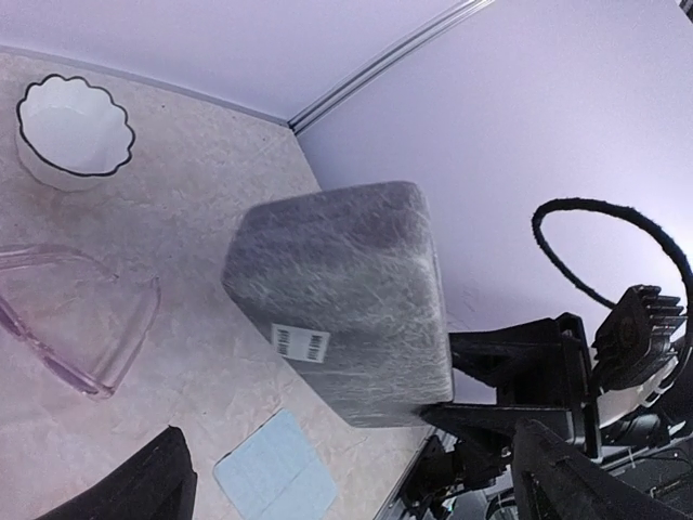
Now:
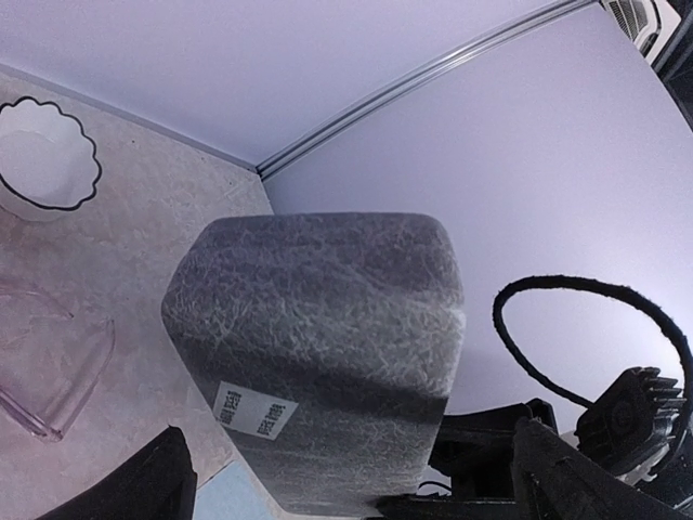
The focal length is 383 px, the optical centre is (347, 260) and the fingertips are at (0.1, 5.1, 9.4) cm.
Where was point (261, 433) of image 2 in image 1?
[311, 359]
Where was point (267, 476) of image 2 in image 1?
[326, 393]
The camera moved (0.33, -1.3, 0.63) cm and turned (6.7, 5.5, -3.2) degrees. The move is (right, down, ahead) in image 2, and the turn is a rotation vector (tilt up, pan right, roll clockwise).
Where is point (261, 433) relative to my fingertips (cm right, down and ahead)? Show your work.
Match in image 1: (311, 359)
Lens distortion: too large to triangulate
Depth: about 10.4 cm
Right of the camera: about -2.6 cm
Down from the camera: about 5.1 cm
Offset = (right, down, depth) - fingertips = (-2.6, 5.1, 10.4) - (0.1, 5.1, 9.4) = (-2.7, 0.0, 1.0) cm
Would the fingertips close on that exact spot? maybe
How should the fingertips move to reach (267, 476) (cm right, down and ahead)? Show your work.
Match in image 1: (326, 393)
Lens distortion: too large to triangulate
Depth: about 12.6 cm
Right of the camera: about -3.0 cm
Down from the camera: about 8.1 cm
Offset = (right, down, depth) - fingertips = (-3.0, 8.1, 12.6) - (0.1, 5.1, 9.4) = (-3.1, 3.0, 3.2) cm
Would the fingertips close on that exact spot? no
